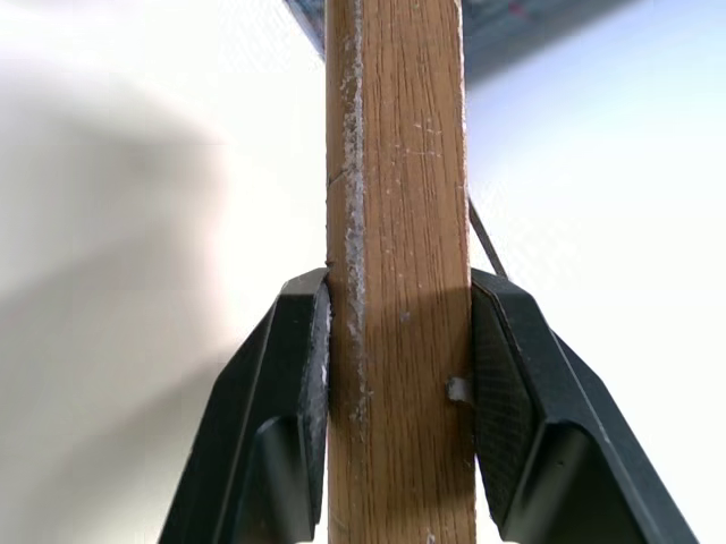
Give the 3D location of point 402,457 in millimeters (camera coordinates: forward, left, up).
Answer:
(75, -8, -31)

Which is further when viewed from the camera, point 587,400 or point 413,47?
point 413,47

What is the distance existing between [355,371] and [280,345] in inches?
0.66

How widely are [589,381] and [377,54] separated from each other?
0.07 meters

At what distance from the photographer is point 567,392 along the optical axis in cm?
6.0

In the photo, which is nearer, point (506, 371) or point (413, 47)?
point (506, 371)

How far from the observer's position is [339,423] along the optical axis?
7.9 cm

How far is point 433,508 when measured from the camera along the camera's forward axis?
7.5 centimetres

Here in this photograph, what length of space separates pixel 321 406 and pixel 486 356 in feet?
0.09

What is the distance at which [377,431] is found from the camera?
0.07 m

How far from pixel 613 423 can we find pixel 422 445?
30 mm

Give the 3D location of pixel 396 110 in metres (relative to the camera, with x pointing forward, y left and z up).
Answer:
(0.085, -0.007, 0.031)

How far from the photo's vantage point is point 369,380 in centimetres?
7.6

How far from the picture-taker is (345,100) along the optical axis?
8.5 centimetres

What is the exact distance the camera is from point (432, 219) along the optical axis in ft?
0.27

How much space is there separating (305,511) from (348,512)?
1.2 centimetres

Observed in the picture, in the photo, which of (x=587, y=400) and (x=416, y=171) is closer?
(x=587, y=400)

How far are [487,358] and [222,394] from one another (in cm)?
4.1

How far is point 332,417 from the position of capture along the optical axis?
8.1cm

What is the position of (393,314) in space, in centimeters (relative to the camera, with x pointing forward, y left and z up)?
(7.7, -0.6, -0.7)

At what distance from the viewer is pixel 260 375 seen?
62 millimetres
